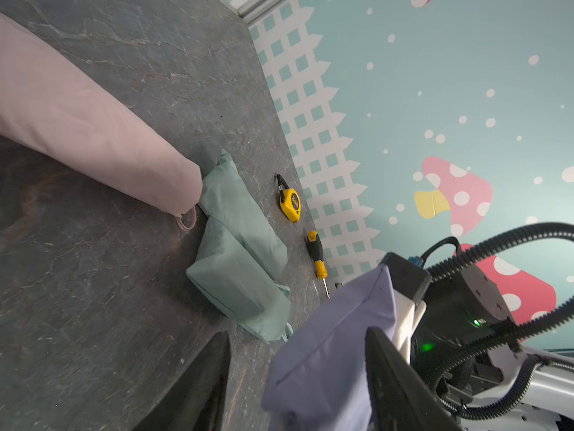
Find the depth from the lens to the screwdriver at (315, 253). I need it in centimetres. About 57 centimetres from the camera.
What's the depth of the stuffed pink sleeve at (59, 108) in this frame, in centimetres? I'd estimate 16 centimetres.
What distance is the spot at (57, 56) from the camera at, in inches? The camera is 7 inches from the spot at (57, 56).
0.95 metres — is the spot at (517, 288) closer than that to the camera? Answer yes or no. yes
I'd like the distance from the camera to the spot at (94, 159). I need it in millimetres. I'd estimate 177 millimetres.
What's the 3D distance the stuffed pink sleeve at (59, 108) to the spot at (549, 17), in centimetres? Just about 75 centimetres.
